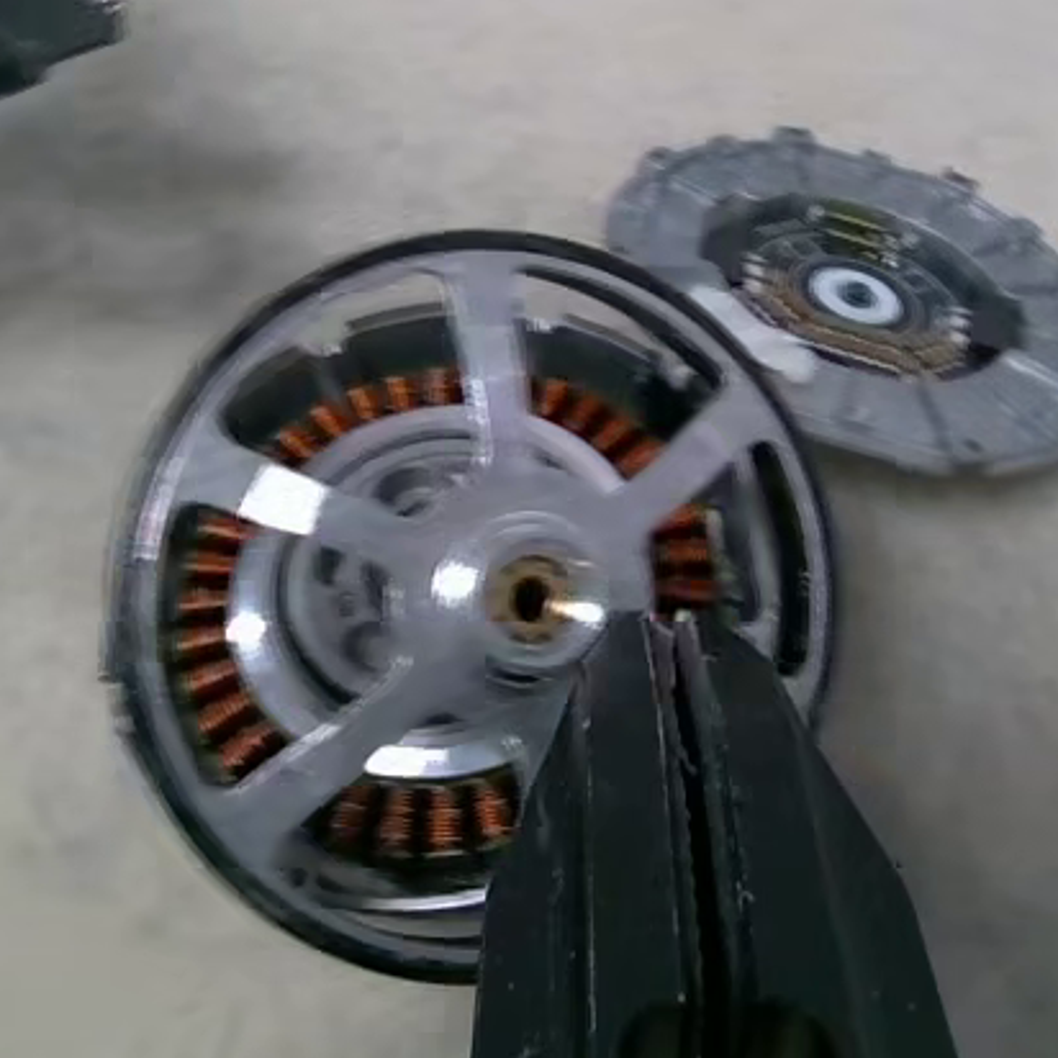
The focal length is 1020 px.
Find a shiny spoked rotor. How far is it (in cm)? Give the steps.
Location: (478, 445)
Edge pixels: (162, 798), (740, 353)
Span in pixels = √((740 − 162)² + (798 − 353)²) = 729 px
Physical span ≈ 7.8 cm
Distance = focal length × physical span / span in pixels = 1020 × 7.8 / 729 = 10.9 cm
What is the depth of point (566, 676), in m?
0.104
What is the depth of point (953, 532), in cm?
16.0
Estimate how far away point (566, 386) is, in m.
0.118
